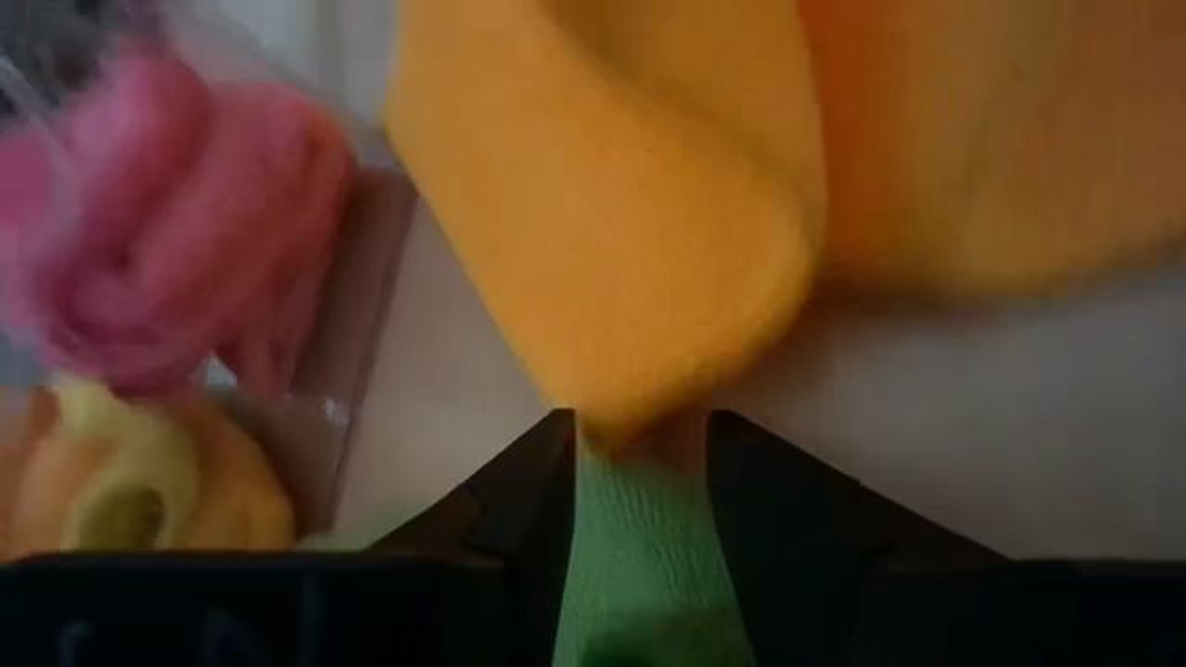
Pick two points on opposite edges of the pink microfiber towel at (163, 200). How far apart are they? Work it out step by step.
Real size ≈ 8.2 cm
Edges: (112, 383), (198, 78)
Size in pixels = sqrt((198 - 112)^2 + (383 - 78)^2) = 317 px
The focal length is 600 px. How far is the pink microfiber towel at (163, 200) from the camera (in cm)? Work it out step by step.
Distance = focal length * real size / size in pixels = 600 * 8.2 / 317 = 15.5 cm
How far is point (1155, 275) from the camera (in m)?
0.08
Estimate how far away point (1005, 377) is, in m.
0.09
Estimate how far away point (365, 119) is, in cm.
22.0
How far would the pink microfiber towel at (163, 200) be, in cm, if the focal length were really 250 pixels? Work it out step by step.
Distance = focal length * real size / size in pixels = 250 * 8.2 / 317 = 6.5 cm
